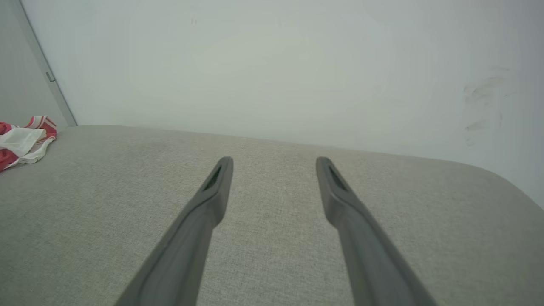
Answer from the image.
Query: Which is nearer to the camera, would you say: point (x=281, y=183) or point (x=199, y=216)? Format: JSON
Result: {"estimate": "point (x=199, y=216)"}
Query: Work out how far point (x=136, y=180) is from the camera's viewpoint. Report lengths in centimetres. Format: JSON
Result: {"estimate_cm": 33.1}
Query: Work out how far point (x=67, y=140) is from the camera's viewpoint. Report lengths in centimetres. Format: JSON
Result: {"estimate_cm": 47.4}
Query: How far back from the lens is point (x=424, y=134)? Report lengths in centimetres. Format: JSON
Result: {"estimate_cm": 55.7}
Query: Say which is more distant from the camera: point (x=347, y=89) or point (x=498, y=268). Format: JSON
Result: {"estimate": "point (x=347, y=89)"}
